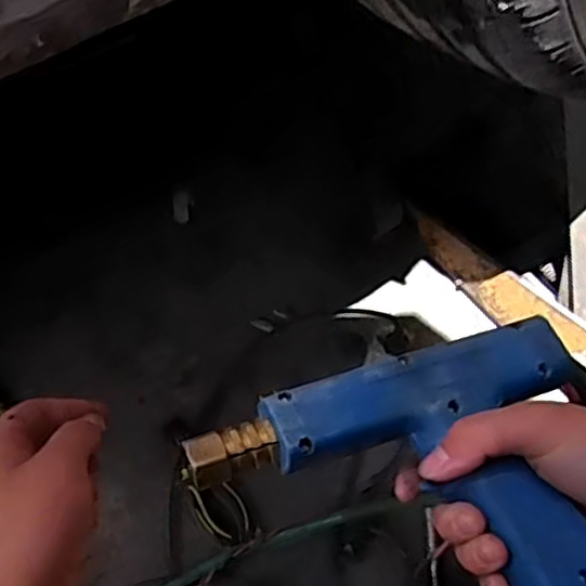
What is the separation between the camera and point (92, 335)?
3.235ft

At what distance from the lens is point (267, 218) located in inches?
42.21

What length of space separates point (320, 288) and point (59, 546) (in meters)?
0.74

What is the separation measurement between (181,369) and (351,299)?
27.1 centimetres

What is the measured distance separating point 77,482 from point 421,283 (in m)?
0.81

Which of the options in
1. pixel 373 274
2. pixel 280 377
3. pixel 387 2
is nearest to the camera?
pixel 387 2

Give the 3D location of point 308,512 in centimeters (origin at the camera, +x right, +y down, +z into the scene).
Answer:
(1.9, 28.3, 83.4)

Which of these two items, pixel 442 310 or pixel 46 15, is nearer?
pixel 46 15

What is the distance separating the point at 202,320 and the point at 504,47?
2.052ft

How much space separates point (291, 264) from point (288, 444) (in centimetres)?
71.4

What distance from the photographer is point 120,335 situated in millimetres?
992

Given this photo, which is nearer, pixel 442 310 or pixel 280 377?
pixel 280 377

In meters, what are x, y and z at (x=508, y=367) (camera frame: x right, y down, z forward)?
(0.113, 0.042, 0.371)

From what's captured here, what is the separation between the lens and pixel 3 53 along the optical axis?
333 millimetres

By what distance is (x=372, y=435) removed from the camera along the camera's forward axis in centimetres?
35.2

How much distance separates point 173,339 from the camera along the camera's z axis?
992 mm

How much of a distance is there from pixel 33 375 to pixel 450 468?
0.76 meters

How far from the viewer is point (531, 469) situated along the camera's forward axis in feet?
1.09

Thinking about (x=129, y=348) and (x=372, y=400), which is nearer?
(x=372, y=400)

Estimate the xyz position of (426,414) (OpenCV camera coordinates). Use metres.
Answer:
(0.068, 0.064, 0.350)

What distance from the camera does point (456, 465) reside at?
1.066ft

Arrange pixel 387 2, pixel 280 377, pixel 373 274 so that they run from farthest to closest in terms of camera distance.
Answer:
pixel 373 274 > pixel 280 377 > pixel 387 2

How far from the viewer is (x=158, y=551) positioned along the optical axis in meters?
0.81
